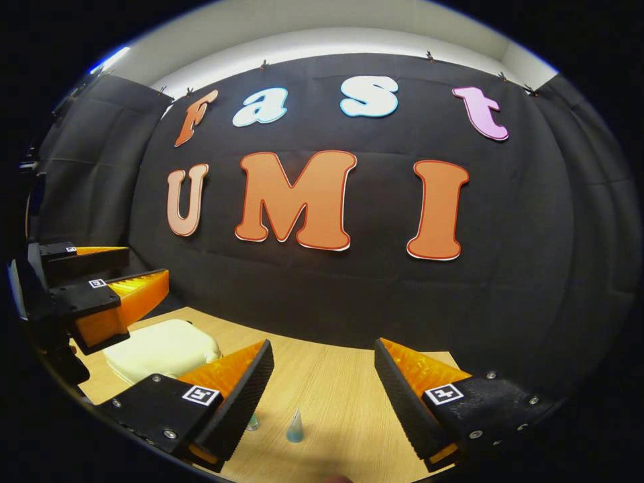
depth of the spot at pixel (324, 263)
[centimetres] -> 59.5
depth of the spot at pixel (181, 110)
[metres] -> 0.771
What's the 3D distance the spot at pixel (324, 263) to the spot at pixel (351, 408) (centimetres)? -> 44.6
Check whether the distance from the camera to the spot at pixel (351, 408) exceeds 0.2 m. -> yep
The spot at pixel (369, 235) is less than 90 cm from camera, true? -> yep
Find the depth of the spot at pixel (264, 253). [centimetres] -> 64.1
